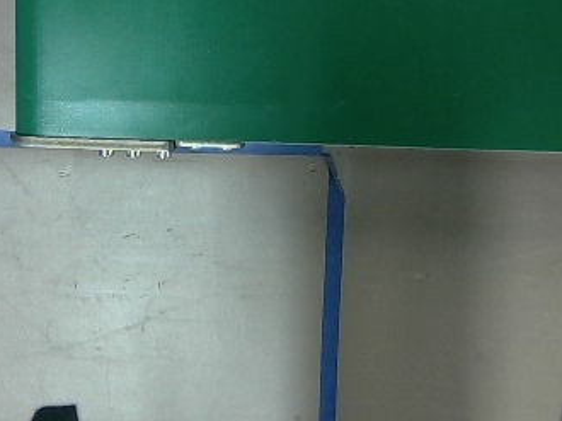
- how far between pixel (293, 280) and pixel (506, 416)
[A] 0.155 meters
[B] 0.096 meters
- A
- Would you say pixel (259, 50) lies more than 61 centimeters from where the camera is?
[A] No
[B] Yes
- A
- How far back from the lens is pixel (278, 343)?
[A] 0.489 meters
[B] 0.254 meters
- A
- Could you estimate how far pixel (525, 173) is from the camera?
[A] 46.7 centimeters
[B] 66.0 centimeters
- A
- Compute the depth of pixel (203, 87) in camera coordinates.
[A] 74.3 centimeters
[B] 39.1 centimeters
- B
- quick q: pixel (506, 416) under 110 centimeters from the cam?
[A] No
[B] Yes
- B
